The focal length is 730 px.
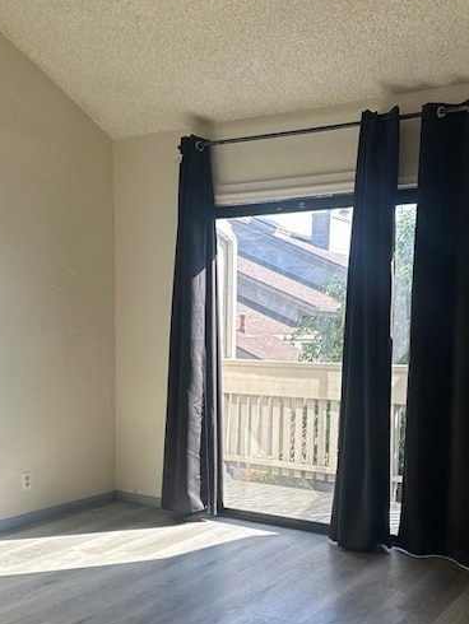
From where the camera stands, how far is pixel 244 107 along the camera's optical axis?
177 inches

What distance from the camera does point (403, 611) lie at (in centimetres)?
296

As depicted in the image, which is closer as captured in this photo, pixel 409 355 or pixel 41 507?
pixel 409 355

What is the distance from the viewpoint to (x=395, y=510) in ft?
13.2

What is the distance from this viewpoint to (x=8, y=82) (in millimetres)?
4374

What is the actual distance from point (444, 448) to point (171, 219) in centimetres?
230

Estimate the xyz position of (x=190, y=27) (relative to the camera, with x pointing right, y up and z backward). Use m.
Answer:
(-0.22, 1.45, -3.95)

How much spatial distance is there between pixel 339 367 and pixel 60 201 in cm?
203

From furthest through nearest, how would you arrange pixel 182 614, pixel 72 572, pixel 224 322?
pixel 224 322 > pixel 72 572 > pixel 182 614

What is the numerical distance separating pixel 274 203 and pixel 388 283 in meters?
1.00

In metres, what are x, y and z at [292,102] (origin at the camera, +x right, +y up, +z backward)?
(0.33, 1.18, -4.33)

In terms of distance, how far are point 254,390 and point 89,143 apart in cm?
195

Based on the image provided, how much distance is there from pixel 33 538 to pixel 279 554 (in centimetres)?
144

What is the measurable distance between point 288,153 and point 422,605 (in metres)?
2.66

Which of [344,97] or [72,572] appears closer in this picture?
[72,572]

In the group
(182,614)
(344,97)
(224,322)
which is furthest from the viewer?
(224,322)

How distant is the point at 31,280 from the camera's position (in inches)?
176

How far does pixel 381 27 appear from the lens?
363 centimetres

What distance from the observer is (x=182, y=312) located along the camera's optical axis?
15.0 ft

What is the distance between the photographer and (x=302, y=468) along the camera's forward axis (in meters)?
4.79

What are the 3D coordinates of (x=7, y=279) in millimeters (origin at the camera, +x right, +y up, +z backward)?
(-1324, 180, -4312)

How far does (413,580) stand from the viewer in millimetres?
3364

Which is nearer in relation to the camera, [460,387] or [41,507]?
[460,387]
